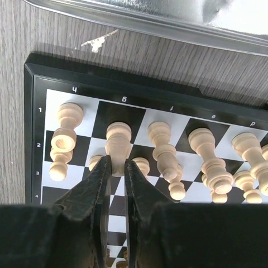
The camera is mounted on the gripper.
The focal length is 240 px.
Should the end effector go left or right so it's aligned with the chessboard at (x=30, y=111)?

Left

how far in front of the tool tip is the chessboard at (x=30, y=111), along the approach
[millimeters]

30 mm

